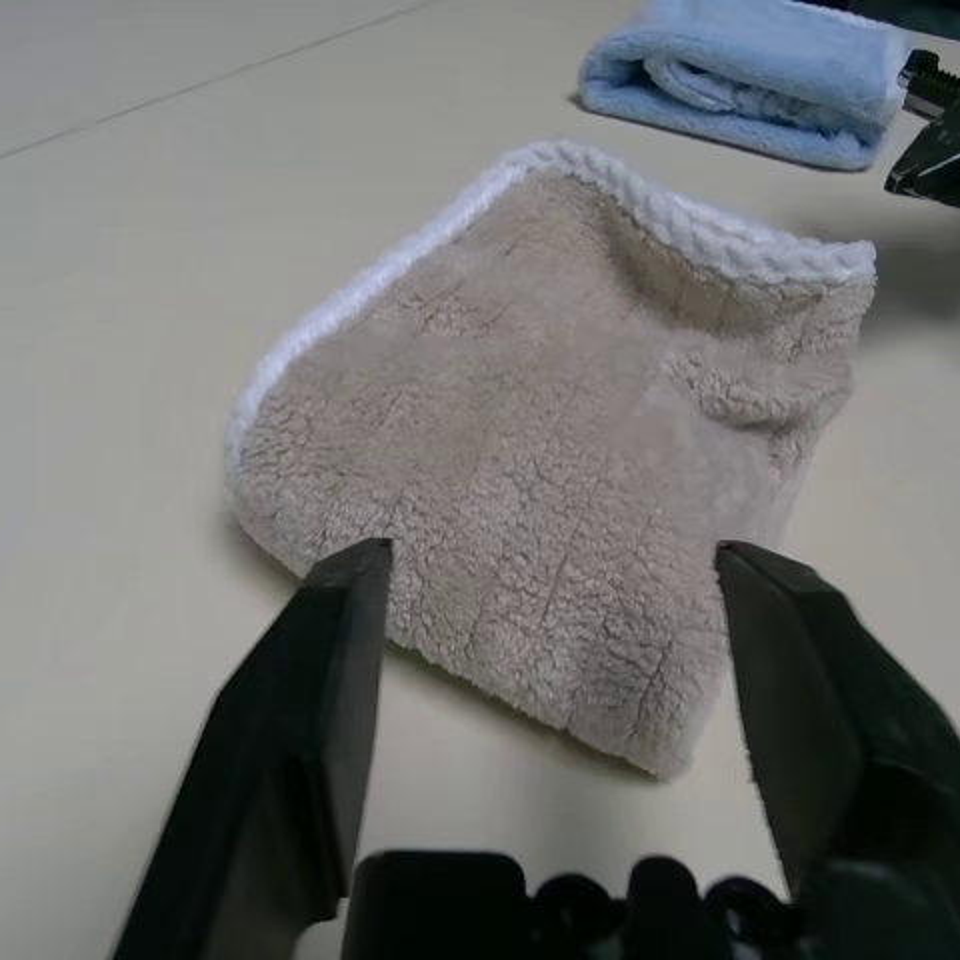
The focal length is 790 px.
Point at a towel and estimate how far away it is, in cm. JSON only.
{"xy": [781, 79], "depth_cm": 39.8}
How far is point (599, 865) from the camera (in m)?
0.166
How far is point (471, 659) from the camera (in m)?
0.178
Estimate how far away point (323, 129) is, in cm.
40.8
